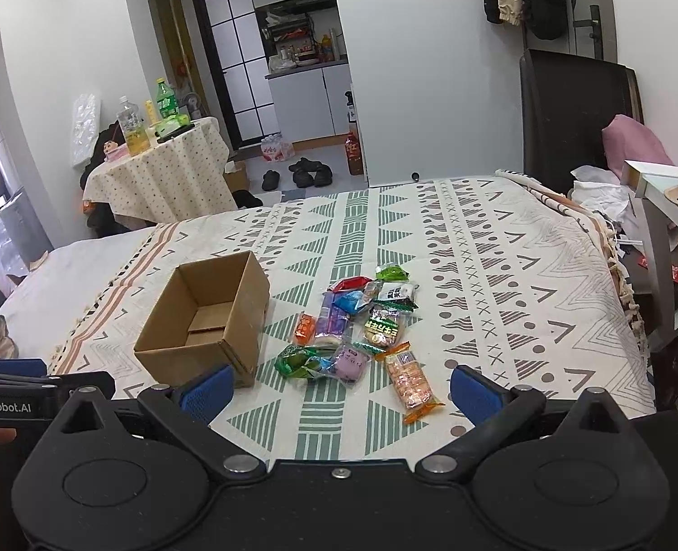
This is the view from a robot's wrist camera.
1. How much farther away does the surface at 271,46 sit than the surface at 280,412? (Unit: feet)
7.6 ft
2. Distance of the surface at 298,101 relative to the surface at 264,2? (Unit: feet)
3.4 ft
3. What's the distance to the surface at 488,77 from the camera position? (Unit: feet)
4.5 ft
